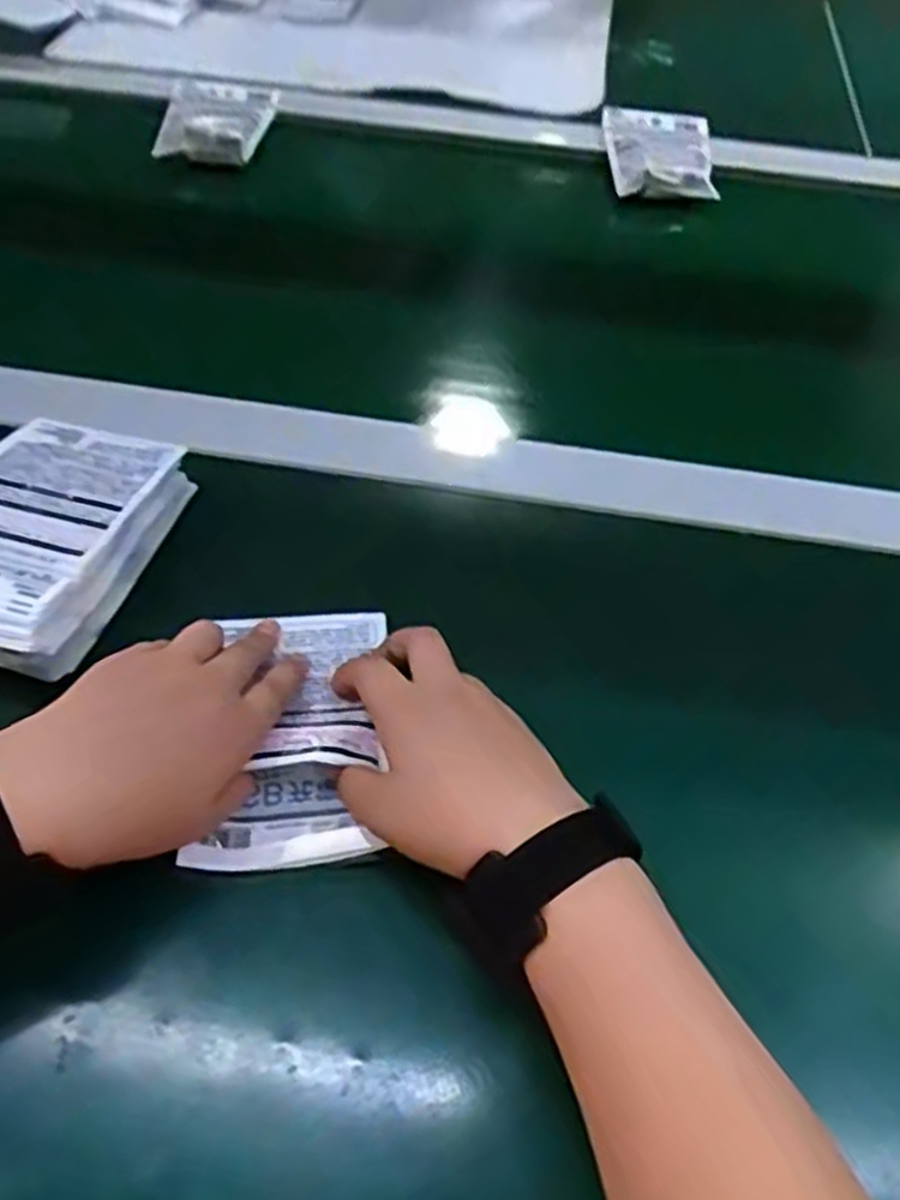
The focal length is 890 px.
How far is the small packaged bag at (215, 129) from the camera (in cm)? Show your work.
Opposite edges: (163, 116), (268, 130)
Physical size ≈ 9.9 cm
Size in pixels = √((268 − 163)² + (130 − 116)²) = 106 px
Depth = focal length × physical size / size in pixels = 890 × 9.9 / 106 = 83.1 cm
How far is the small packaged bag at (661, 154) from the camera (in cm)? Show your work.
Opposite edges: (606, 153), (712, 154)
Physical size ≈ 9.8 cm
Size in pixels = √((712 − 606)² + (154 − 153)²) = 106 px
Depth = focal length × physical size / size in pixels = 890 × 9.8 / 106 = 82.3 cm
